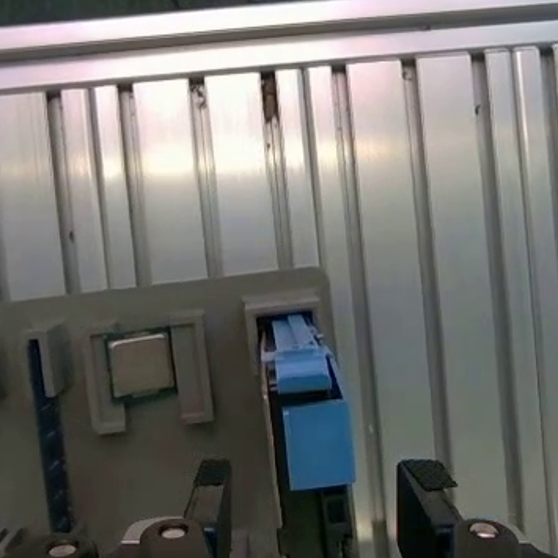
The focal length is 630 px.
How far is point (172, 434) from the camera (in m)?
0.342
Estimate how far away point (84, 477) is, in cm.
34.2
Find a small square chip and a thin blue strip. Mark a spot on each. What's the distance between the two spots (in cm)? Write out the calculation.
Small square chip: pixel (140, 365), depth ≈ 33.2 cm
Thin blue strip: pixel (47, 444), depth ≈ 32.2 cm
Offset in the image plane ≈ 6.1 cm
Depth offset = 33.2 - 32.2 = 1.0 cm
Total distance = √(offset in the image plane² + depth offset²) = √(6.1² + 1.0²) = 6.2 cm
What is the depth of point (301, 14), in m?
0.348
